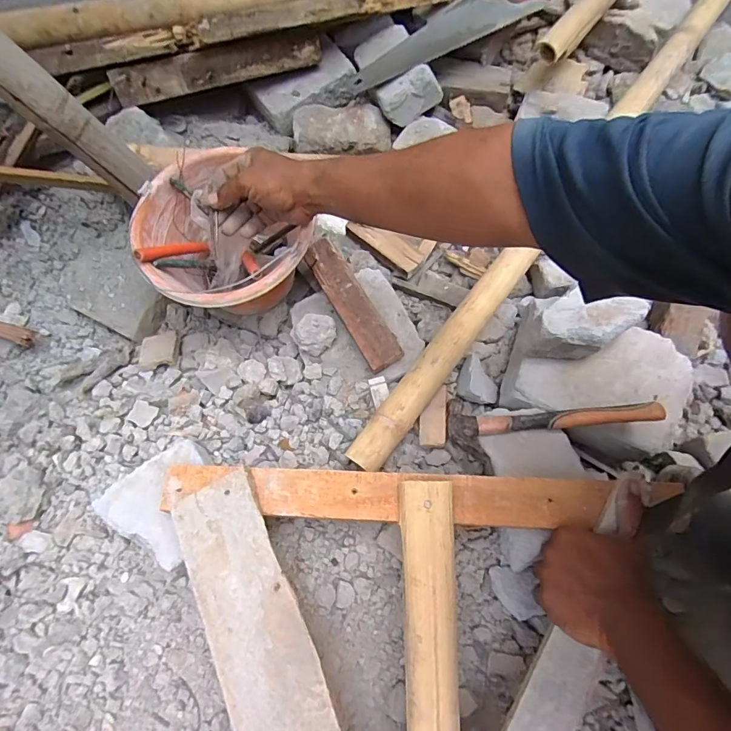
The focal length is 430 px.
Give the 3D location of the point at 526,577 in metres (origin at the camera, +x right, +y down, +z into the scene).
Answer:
(0.207, 0.272, 0.556)

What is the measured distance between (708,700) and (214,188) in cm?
68.7

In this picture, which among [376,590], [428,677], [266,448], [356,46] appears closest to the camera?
[428,677]

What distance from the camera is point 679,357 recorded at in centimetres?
67.4

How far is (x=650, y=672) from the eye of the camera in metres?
0.351

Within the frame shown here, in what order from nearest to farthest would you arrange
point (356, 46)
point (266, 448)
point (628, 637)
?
point (628, 637)
point (266, 448)
point (356, 46)

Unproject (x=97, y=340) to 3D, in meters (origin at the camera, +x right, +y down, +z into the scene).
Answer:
(-0.480, -0.044, 0.774)

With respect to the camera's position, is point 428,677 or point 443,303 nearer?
point 428,677

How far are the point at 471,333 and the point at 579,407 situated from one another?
18.5cm

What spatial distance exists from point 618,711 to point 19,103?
1072mm

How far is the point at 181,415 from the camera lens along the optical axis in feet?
2.267

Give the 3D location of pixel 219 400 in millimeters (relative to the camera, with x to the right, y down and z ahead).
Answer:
(-238, 58, 706)

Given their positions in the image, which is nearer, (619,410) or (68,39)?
(619,410)

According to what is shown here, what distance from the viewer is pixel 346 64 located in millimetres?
887

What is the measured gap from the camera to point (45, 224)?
84.9cm

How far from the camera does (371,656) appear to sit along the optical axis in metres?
0.544

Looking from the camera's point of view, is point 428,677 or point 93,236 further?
point 93,236

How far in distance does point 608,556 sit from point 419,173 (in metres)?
0.416

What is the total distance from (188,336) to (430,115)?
644mm

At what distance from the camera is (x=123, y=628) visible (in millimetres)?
557

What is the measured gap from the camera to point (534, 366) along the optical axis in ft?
2.093

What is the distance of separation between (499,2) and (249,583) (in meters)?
1.066

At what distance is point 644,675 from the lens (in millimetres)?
353
